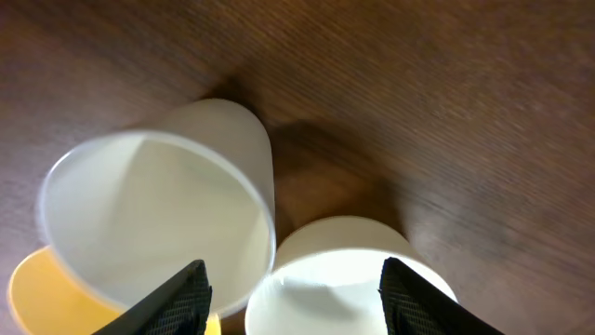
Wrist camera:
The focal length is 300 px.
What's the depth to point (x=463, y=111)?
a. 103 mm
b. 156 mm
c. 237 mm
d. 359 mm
b
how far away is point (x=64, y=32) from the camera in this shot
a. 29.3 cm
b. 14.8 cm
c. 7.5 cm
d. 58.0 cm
b
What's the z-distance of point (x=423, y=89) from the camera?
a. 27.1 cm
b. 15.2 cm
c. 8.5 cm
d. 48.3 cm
b
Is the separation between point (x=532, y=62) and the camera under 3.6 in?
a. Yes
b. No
b
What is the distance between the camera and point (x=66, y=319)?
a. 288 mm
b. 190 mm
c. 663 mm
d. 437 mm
b
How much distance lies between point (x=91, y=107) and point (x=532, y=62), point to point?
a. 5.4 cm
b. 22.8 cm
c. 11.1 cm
b
